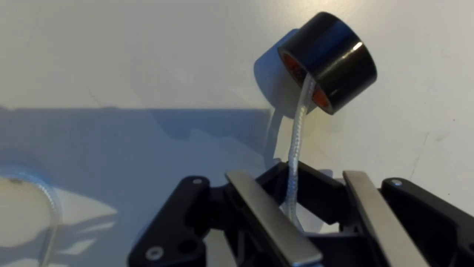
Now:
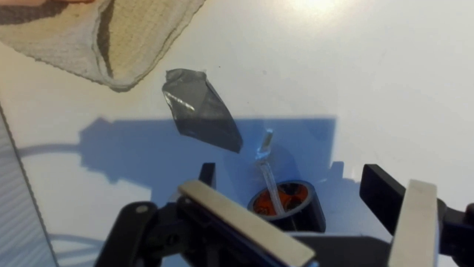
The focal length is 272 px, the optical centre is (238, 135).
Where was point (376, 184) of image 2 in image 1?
on the gripper
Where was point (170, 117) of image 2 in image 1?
out of view
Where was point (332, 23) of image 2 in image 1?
out of view
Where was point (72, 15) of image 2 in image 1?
out of view
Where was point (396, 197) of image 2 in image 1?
on the gripper
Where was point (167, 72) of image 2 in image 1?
out of view
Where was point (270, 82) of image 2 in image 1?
out of view
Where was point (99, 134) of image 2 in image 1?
out of view
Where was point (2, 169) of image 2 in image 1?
out of view
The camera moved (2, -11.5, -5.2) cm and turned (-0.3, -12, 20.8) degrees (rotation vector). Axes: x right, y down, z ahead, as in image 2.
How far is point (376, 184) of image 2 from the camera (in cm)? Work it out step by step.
In image 1: it moves with the camera, so can't triangulate
Depth ~ 13.2 cm
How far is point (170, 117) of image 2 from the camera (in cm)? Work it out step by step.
In image 1: out of view, so can't triangulate
Depth ~ 19.2 cm
